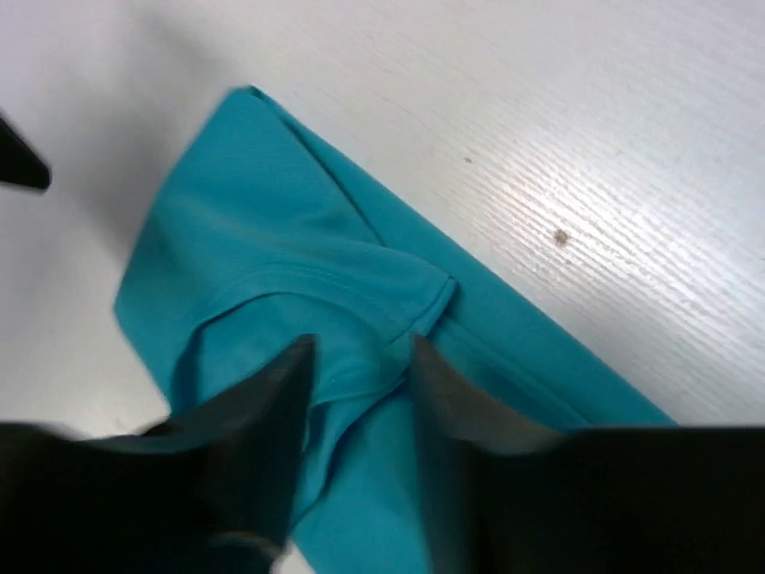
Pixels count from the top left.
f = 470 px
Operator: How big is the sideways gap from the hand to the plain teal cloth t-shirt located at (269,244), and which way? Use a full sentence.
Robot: The sideways correction needed to align the end effector with the plain teal cloth t-shirt located at (269,244) is 48 mm to the left.
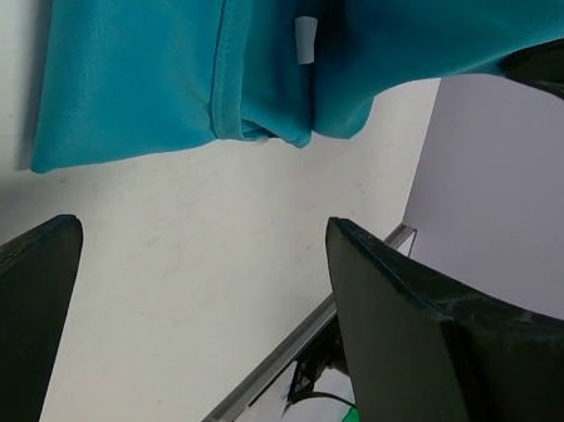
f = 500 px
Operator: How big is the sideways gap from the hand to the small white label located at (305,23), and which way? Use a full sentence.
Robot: The sideways correction needed to align the end effector with the small white label located at (305,23) is 51 mm to the right.
